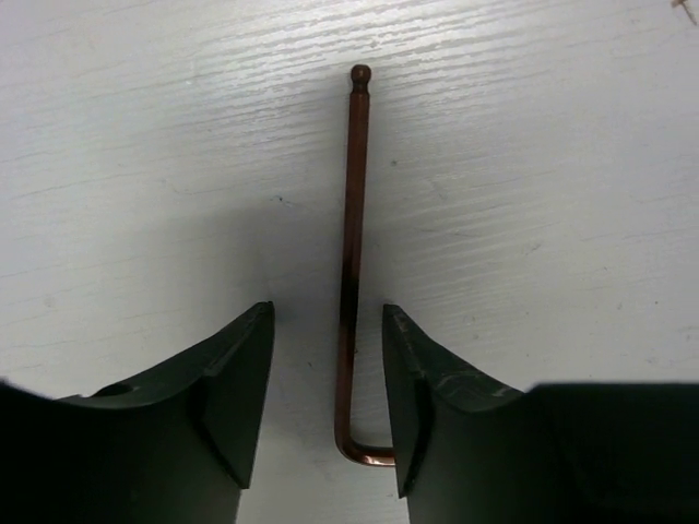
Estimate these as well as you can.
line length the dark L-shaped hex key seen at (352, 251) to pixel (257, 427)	6.2 cm
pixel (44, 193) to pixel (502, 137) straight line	14.7 cm
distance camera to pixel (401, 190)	13.6 cm
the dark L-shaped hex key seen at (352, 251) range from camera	14.1 cm
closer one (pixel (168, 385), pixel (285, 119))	pixel (168, 385)
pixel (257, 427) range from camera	12.8 cm
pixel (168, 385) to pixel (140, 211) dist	8.2 cm
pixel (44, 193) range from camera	13.9 cm
